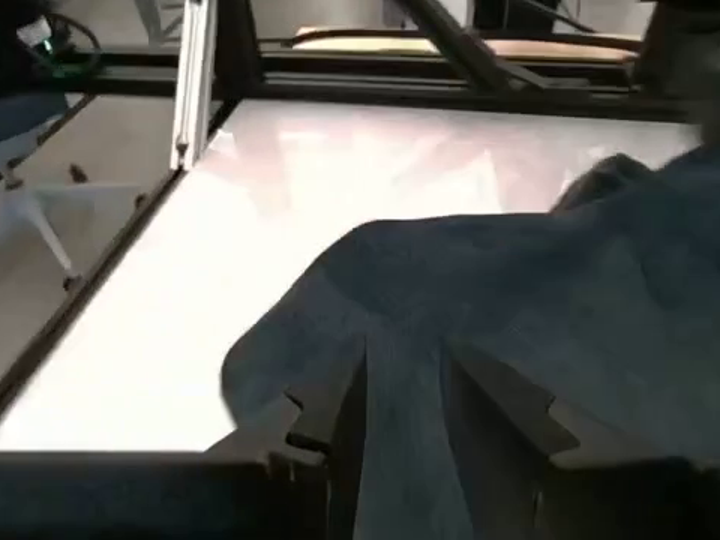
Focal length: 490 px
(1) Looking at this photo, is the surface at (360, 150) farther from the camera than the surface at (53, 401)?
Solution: Yes
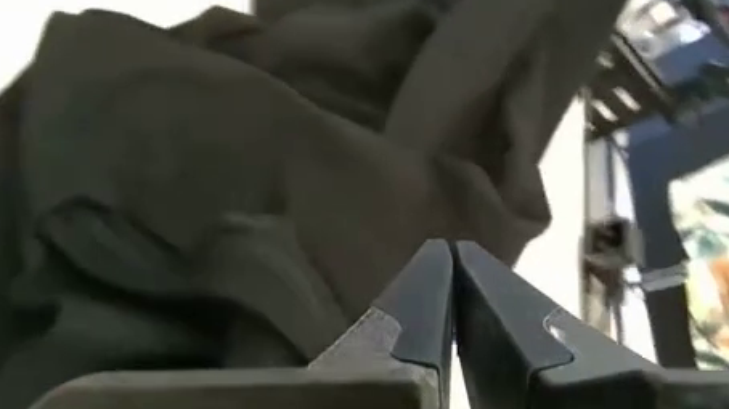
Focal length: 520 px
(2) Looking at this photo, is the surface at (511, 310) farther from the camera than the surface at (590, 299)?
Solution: No
